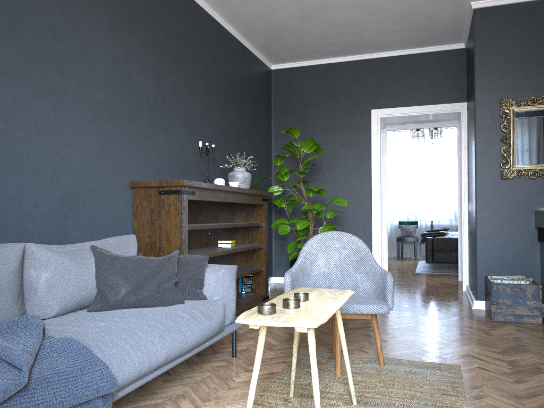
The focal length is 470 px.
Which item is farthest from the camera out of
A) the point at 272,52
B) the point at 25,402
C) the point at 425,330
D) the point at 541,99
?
the point at 272,52

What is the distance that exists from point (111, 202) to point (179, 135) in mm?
1113

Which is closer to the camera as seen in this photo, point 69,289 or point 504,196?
point 69,289

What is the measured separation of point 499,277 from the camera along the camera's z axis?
4.28 m

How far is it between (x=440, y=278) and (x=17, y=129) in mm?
5951

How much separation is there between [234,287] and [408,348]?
1.29m

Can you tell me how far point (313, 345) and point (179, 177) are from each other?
107 inches

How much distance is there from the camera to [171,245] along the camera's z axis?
337 centimetres

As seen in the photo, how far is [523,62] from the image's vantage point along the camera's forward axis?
14.7ft

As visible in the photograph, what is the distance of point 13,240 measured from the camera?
2502mm

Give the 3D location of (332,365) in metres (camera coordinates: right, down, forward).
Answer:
(0.37, 0.94, 2.87)

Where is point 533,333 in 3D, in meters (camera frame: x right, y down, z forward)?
(2.01, 0.94, 3.61)

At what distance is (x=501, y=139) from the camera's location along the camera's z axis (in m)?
4.51

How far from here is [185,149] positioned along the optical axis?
4.24 metres

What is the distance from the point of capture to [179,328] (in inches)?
92.2

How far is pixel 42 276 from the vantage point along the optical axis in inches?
89.7

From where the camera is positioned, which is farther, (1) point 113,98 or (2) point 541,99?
(2) point 541,99

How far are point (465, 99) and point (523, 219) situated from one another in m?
1.90

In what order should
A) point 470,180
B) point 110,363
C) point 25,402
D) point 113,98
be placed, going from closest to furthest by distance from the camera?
point 25,402, point 110,363, point 113,98, point 470,180

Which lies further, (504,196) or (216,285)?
(504,196)

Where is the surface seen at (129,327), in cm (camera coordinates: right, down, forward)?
(-65, 53, 215)

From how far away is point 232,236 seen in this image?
16.8 feet

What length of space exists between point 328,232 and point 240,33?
10.6 ft
